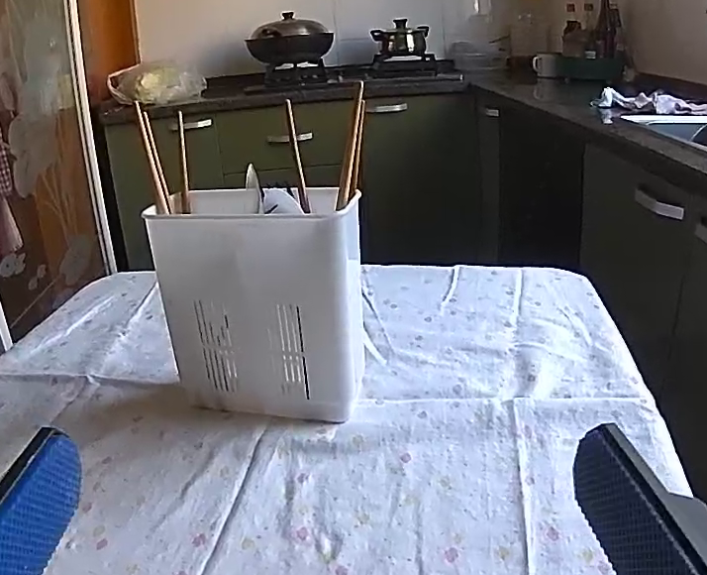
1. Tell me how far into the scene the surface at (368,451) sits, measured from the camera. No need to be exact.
The z-distance from the camera to the surface at (368,451) is 40 centimetres.
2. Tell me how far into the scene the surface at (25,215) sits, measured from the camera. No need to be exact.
The z-distance from the camera to the surface at (25,215) is 142 centimetres.
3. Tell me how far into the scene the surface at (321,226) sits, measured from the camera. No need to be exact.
The z-distance from the camera to the surface at (321,226) is 37 centimetres.
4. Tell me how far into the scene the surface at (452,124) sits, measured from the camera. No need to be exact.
The z-distance from the camera to the surface at (452,124) is 199 centimetres.
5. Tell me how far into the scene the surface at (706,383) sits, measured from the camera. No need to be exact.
The z-distance from the camera to the surface at (706,383) is 76 centimetres.
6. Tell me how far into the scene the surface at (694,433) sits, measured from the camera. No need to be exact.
The z-distance from the camera to the surface at (694,433) is 80 centimetres.
